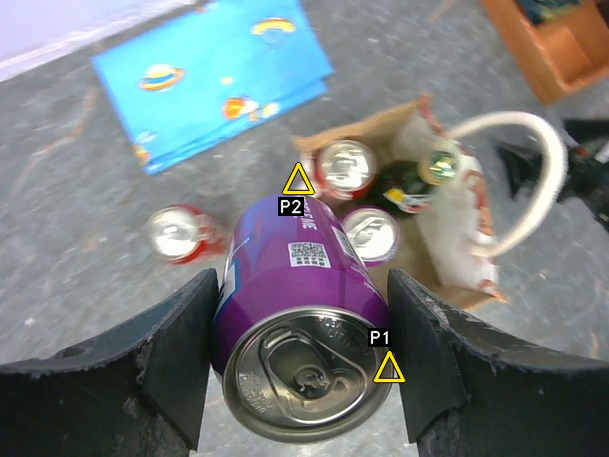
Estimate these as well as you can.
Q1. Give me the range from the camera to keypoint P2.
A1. 50.0 centimetres

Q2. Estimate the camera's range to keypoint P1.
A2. 11.6 centimetres

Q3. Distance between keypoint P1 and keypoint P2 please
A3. 40.1 centimetres

